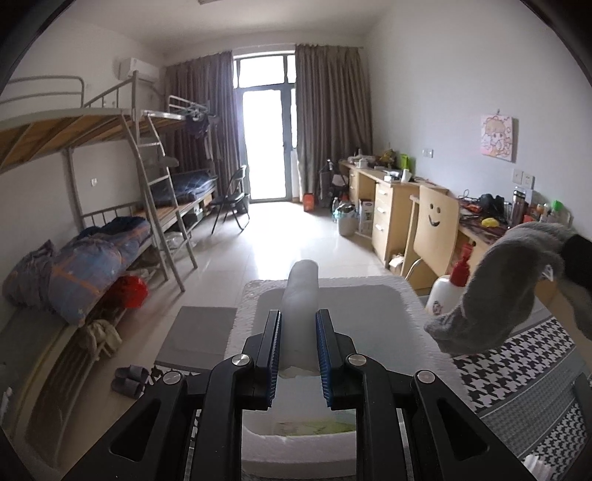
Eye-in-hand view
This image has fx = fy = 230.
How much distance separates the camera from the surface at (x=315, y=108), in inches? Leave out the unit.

111.8

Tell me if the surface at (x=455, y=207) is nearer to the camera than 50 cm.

Nope

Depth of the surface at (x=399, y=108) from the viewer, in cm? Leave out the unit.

203.9

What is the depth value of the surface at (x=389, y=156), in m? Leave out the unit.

2.355

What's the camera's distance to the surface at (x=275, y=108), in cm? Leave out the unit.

297.7

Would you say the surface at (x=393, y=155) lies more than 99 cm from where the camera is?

Yep

